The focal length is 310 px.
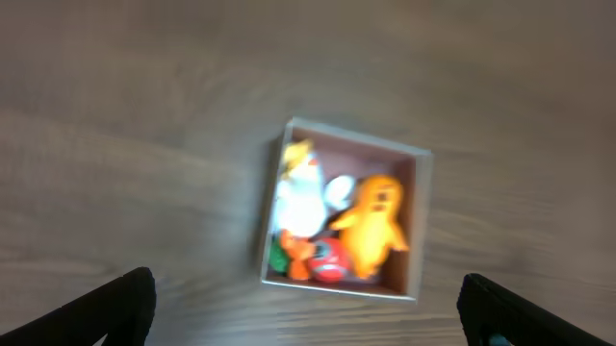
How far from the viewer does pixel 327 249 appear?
1.258 ft

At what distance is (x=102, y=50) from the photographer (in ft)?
1.35

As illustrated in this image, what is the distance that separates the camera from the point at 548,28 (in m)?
0.65

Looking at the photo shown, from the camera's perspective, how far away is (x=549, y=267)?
56.4cm

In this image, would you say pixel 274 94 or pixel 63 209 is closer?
pixel 63 209

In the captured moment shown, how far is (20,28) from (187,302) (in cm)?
40.5

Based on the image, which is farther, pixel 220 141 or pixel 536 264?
pixel 536 264

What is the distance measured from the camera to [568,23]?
0.67m

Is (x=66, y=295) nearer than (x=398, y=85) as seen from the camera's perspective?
Yes

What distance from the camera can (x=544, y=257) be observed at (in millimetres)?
564

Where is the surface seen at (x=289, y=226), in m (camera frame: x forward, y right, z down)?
(0.377, -0.024, 0.063)

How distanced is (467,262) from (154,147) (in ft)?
1.69

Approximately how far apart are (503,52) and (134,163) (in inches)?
26.86

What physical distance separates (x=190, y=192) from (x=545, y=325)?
0.41 m

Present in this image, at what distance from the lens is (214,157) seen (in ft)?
1.42

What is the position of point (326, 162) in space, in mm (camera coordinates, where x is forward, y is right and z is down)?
(476, 26, -17)

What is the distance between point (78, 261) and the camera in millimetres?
372
